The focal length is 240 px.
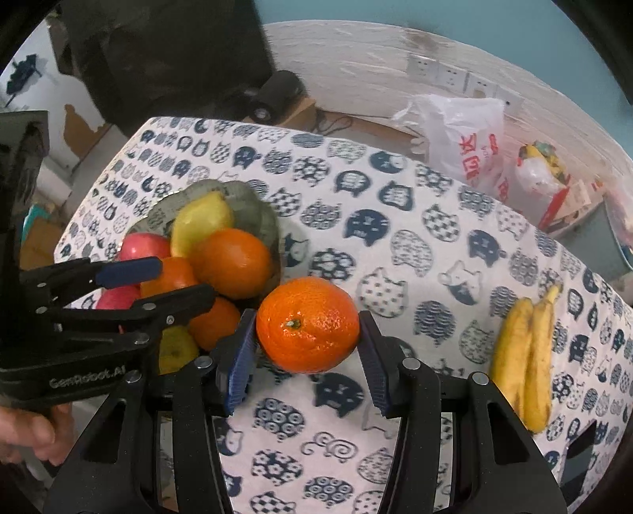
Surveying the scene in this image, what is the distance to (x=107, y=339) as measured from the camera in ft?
0.212

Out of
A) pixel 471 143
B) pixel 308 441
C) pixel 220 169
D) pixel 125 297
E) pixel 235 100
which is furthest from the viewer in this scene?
pixel 235 100

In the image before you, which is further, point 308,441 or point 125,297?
point 125,297

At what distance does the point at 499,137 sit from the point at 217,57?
32.67 inches

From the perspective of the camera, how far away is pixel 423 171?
0.725 ft

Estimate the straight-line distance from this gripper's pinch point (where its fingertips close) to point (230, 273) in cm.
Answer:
7.5

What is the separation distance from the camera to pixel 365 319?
0.105 metres

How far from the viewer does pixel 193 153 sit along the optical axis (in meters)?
0.342

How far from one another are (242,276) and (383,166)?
0.177 metres

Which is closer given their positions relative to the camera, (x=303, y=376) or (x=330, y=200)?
(x=303, y=376)

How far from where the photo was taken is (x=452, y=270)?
193 millimetres

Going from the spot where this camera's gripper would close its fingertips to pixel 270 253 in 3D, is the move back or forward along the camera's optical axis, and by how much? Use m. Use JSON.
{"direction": "forward", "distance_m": 0.062}

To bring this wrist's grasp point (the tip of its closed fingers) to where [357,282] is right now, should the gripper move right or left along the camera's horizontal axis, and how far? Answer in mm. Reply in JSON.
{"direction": "right", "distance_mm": 40}

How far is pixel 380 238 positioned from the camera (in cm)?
20.3

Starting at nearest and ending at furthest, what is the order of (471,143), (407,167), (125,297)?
(125,297), (407,167), (471,143)

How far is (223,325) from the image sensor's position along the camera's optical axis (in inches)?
6.83

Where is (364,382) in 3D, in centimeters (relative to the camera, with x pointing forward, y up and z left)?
(16.8, -9.9, -4.5)

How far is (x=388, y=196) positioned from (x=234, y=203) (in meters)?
0.149

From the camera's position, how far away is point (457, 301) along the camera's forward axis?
0.602 ft

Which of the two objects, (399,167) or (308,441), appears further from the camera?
(399,167)

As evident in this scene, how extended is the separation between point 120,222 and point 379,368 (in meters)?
0.441

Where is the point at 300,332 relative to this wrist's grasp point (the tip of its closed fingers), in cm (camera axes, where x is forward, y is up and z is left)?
(-4.0, 0.7, 0.3)

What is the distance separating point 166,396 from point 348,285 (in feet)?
0.512

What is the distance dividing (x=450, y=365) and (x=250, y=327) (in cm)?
17.2

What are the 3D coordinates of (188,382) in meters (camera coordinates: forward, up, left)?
(0.063, -0.040, 0.037)

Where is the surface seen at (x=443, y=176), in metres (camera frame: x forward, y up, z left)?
(0.215, 0.083, -0.142)

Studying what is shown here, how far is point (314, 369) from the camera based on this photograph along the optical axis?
94 mm
